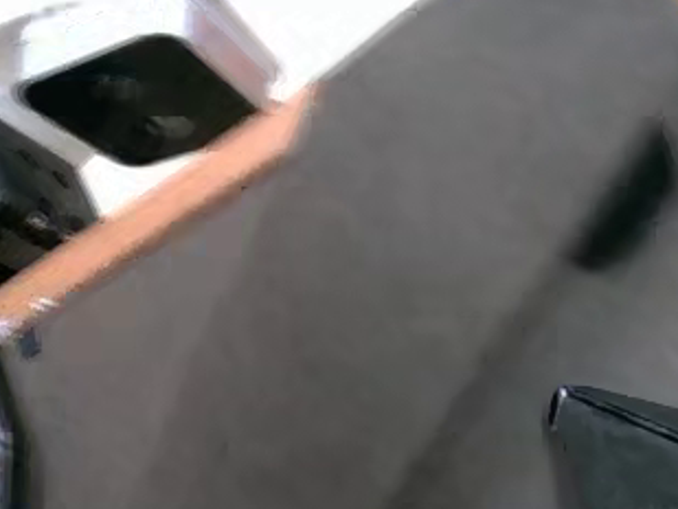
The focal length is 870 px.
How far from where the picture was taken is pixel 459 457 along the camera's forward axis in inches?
4.17

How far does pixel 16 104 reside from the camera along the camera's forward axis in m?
0.159

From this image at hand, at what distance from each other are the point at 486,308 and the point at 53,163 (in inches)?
3.87

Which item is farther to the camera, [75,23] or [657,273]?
[75,23]

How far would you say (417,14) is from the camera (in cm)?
12.0

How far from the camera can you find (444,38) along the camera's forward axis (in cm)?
11.8

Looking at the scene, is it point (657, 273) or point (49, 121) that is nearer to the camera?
point (657, 273)

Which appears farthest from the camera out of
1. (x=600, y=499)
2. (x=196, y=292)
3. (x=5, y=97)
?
(x=5, y=97)

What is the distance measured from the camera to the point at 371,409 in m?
0.110

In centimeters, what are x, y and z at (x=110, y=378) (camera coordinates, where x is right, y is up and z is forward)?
(-3.3, -1.8, 12.3)

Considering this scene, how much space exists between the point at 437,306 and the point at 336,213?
0.018 m

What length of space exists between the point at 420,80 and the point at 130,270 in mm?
49

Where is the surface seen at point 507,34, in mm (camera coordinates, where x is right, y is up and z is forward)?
(21, 28, 116)

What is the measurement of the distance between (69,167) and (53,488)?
77 mm

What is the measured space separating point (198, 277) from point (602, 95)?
0.057 metres

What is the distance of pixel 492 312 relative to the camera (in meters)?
0.110

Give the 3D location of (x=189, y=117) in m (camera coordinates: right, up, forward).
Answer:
(-0.030, 0.027, 0.171)

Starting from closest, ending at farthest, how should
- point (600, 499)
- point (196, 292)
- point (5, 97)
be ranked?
1. point (600, 499)
2. point (196, 292)
3. point (5, 97)

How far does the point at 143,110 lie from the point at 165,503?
83 millimetres

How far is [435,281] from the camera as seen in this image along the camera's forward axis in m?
0.113

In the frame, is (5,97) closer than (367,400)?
No

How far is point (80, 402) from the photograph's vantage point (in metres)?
0.123

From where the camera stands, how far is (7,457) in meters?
0.121
